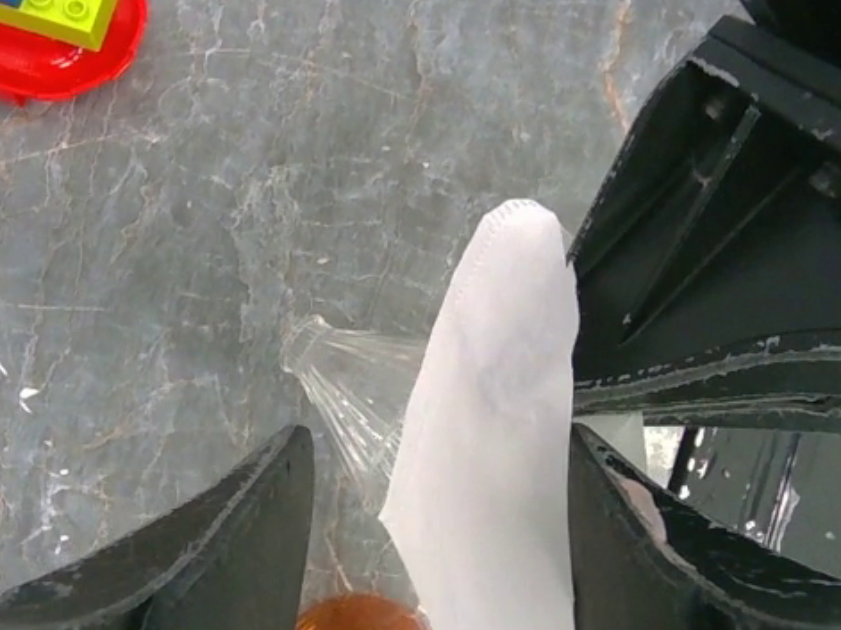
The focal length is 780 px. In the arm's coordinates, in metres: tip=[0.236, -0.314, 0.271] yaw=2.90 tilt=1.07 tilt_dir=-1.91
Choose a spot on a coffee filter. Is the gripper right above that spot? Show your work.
Coffee filter: pixel (484, 431)
Going straight down, the gripper lands at: (425, 441)
Error right in the picture ≈ 0.011 m
Error up in the picture ≈ 0.002 m
Picture right, in the arm's axes = (cos(yaw), sin(yaw)) = (cos(2.90), sin(2.90)) = (-0.971, 0.239)
Picture up, in the arm's axes = (-sin(yaw), cos(yaw)) = (-0.239, -0.971)
Move = error right · picture right + error up · picture up = 0.011 · (-0.971, 0.239) + 0.002 · (-0.239, -0.971) = (-0.011, 0.001) m
Target = tip + move = (0.236, -0.314) + (-0.011, 0.001) = (0.225, -0.313) m
Distance to move = √((-0.011)² + 0.001²) = 0.011 m
Lined up (within 0.02 m)? 0.011 < 0.02, so yes
